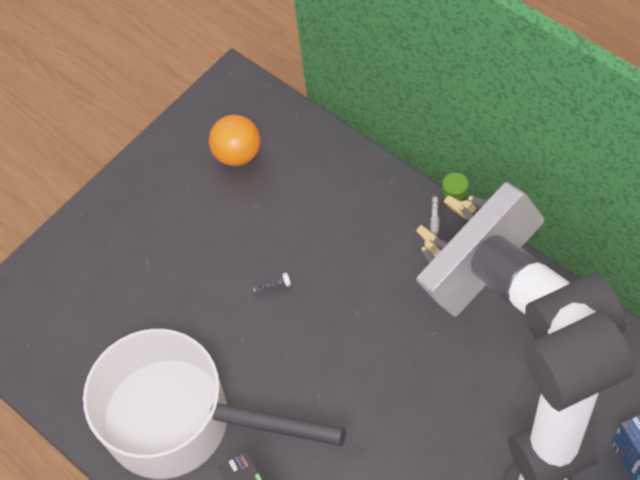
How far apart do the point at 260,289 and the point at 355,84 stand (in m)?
0.53

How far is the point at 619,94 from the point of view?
4.738ft

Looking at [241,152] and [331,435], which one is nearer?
[331,435]

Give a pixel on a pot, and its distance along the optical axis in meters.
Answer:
(171, 405), 1.481 meters

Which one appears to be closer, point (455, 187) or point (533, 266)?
point (533, 266)

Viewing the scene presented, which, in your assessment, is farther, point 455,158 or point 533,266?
point 455,158

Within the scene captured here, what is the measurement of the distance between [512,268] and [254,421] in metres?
0.40

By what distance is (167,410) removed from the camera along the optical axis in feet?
4.85

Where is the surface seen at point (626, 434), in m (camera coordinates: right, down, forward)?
(0.369, 0.234, 1.348)

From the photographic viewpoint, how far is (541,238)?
1869mm

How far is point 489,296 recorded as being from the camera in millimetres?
1529

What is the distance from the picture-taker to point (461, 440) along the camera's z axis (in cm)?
143.4

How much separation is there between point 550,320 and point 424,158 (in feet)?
2.96

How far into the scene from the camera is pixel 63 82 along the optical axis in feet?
9.19

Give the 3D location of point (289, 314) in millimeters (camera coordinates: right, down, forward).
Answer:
(-42, 102, 1537)

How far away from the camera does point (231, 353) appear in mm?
1515

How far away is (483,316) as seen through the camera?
1515 millimetres

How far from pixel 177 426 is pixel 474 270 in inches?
19.34
